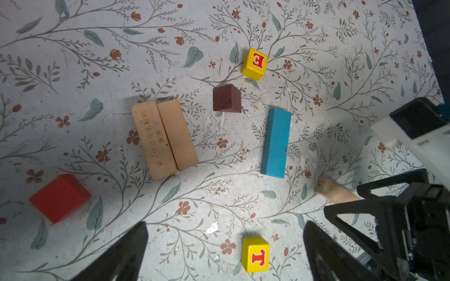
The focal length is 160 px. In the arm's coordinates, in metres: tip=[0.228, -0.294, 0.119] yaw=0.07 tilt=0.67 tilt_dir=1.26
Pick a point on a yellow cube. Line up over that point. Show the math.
Yellow cube: at (255, 246)
Going straight down, the gripper lands at: (199, 197)
Offset right in the picture ≈ 0.066 m
Offset up in the picture ≈ -0.055 m
Picture right, in the arm's axes = (cos(yaw), sin(yaw)) = (cos(0.07), sin(0.07)) = (0.998, 0.070)
Picture up, in the arm's axes = (-sin(yaw), cos(yaw)) = (-0.070, 0.998)
Move = offset right × picture right + offset up × picture up = 0.066 × (0.998, 0.070) + (-0.055) × (-0.070, 0.998) = (0.070, -0.050) m
New position = tip + move = (0.228, -0.294) + (0.070, -0.050) = (0.298, -0.344) m
Length of the move = √(0.070² + (-0.050)²) = 0.086 m
Lined up to begin with (within 0.02 m)? 0.086 ≥ 0.02, so no
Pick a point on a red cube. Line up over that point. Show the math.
Red cube: at (63, 195)
Going straight down, the gripper lands at: (199, 197)
Offset right in the picture ≈ -0.128 m
Offset up in the picture ≈ 0.012 m
Picture right, in the arm's axes = (cos(yaw), sin(yaw)) = (cos(0.07), sin(0.07)) = (0.998, 0.070)
Picture up, in the arm's axes = (-sin(yaw), cos(yaw)) = (-0.070, 0.998)
Move = offset right × picture right + offset up × picture up = -0.128 × (0.998, 0.070) + 0.012 × (-0.070, 0.998) = (-0.129, 0.003) m
New position = tip + move = (0.228, -0.294) + (-0.129, 0.003) = (0.099, -0.291) m
Length of the move = √((-0.129)² + 0.003²) = 0.129 m
Lined up to begin with (within 0.02 m)? 0.129 ≥ 0.02, so no
